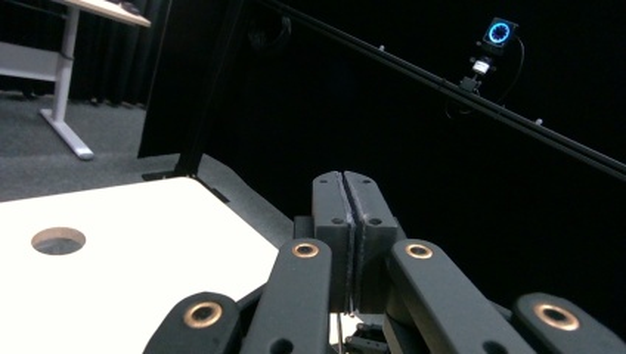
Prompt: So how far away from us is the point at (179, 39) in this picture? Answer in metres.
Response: 1.342 metres

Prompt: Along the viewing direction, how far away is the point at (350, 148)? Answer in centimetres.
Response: 134.5 centimetres

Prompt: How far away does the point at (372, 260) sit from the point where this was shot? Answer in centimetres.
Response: 8.1 centimetres

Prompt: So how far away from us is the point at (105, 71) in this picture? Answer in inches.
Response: 81.5 inches

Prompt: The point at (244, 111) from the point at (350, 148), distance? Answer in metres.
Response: 0.614 metres

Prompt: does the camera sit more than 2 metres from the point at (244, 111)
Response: No

